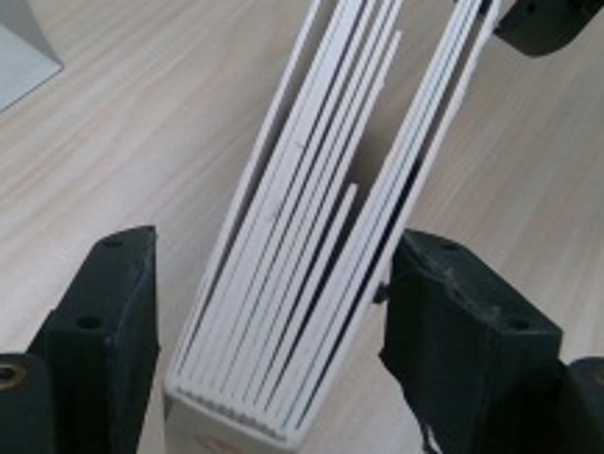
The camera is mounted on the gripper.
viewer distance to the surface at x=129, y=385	3 in.
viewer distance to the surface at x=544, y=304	9 in.
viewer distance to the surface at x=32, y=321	7 in.
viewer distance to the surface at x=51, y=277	8 in.
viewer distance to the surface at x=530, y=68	12 in.
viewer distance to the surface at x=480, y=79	12 in.
